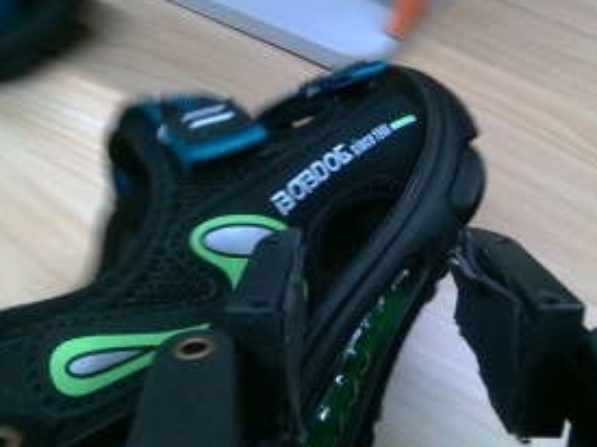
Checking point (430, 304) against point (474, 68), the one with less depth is point (430, 304).
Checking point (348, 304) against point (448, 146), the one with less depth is point (348, 304).
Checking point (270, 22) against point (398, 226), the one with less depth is point (398, 226).
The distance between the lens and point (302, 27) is 27.9 cm.
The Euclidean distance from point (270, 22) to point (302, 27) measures 1.9 cm.
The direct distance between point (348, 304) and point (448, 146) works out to 5.0 cm.
